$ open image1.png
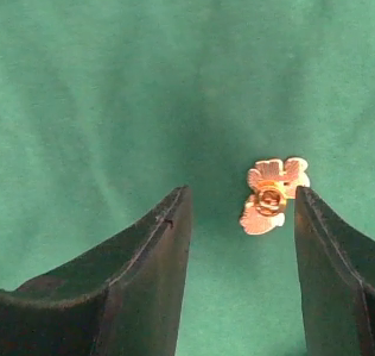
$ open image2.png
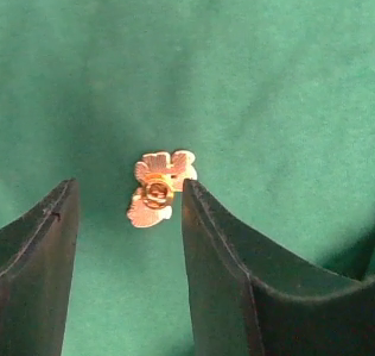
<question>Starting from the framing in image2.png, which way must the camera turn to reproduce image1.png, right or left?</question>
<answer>Left.</answer>
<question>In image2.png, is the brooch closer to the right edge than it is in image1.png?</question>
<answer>No.</answer>
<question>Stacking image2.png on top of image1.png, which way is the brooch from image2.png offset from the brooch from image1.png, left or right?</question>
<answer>Left.</answer>
